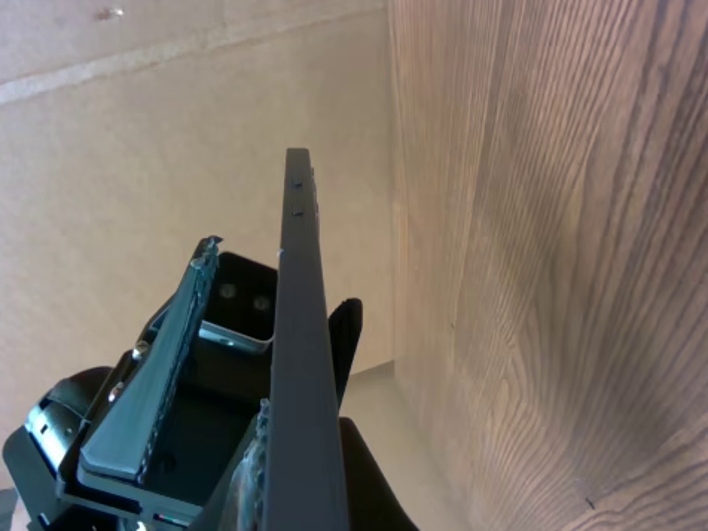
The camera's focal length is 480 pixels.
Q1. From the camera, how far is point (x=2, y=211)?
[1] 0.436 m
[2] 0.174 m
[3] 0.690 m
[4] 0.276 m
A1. 1

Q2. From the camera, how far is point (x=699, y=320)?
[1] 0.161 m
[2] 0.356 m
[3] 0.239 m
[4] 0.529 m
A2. 3

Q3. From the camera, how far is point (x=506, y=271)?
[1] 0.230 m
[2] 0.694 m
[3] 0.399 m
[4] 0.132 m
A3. 3

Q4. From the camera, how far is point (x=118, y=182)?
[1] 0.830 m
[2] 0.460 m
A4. 2

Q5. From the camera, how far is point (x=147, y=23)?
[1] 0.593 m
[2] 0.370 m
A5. 2

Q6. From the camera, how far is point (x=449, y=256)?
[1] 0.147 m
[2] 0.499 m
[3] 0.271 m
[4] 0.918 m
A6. 2

